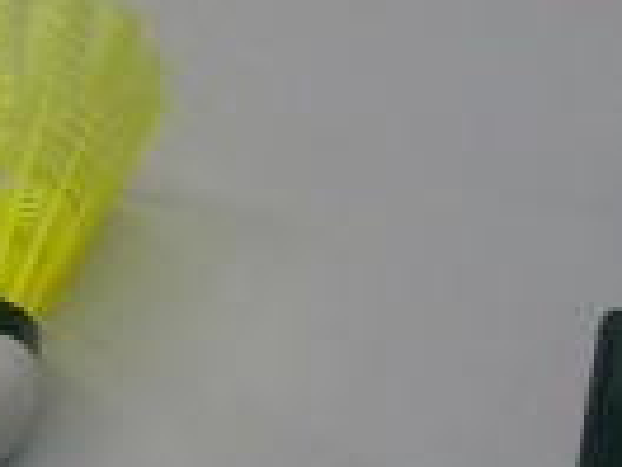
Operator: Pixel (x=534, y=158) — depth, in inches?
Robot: Approximately 9.6 in
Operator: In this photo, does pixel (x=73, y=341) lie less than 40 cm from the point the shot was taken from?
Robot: Yep
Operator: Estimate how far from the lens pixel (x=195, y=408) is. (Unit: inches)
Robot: Approximately 6.9 in
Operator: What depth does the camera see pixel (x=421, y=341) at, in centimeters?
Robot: Approximately 19.4 cm
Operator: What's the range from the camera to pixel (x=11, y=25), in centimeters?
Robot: Approximately 17.0 cm
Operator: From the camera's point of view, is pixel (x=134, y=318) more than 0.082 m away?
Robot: Yep
